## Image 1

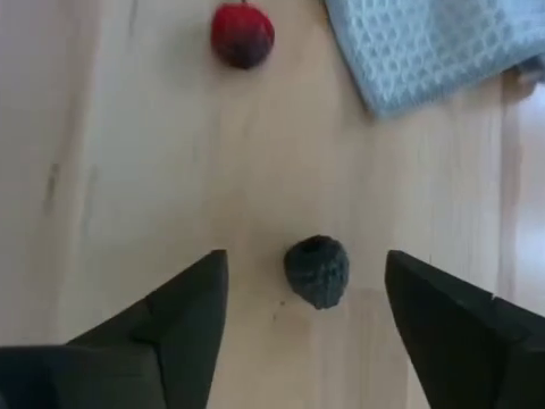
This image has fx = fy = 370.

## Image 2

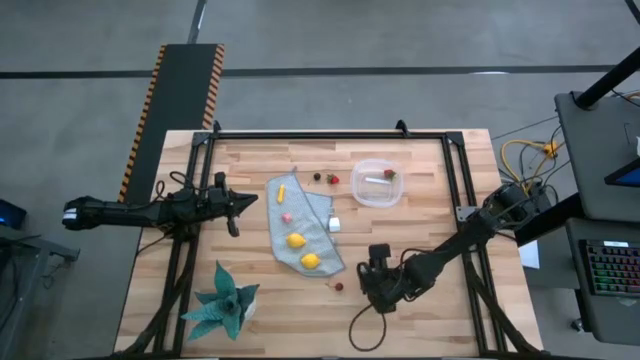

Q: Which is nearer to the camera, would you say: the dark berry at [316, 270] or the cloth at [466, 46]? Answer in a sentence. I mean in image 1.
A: Comparing the dark berry at [316, 270] with the cloth at [466, 46], the nearer to the camera is the dark berry.
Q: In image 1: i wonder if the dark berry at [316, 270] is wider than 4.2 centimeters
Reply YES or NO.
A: NO.
